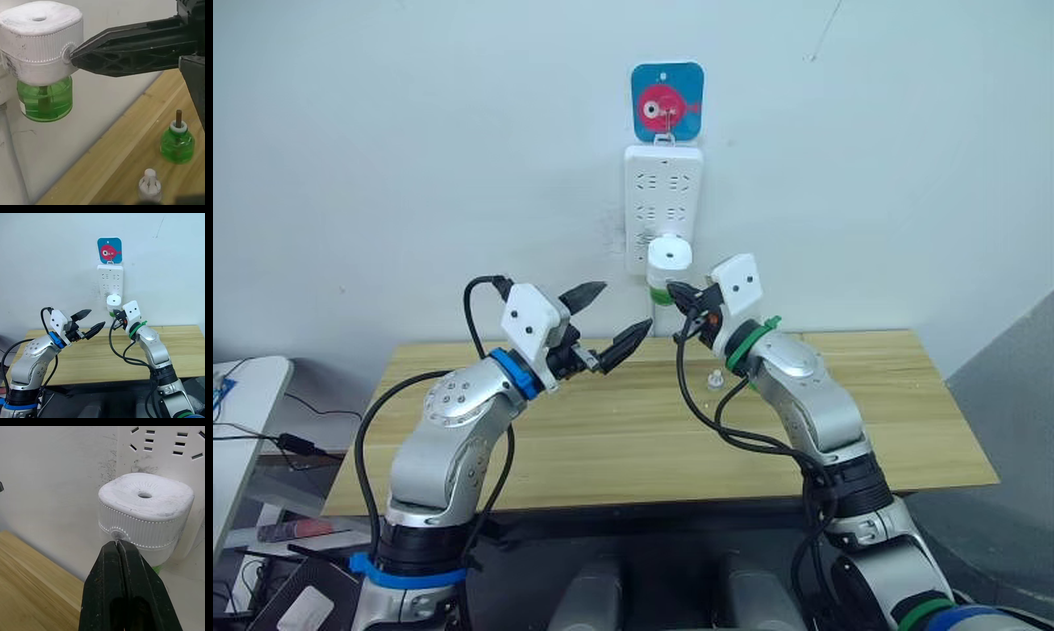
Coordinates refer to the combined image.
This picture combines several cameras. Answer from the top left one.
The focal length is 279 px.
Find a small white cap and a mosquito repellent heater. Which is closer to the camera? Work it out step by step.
Small white cap: at (149, 183), depth ≈ 33.8 cm
Mosquito repellent heater: at (39, 33), depth ≈ 16.4 cm
Compare the depths: 16.4 < 33.8
Closer: mosquito repellent heater
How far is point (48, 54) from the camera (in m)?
0.172
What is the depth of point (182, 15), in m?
0.171
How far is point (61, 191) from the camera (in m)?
0.342
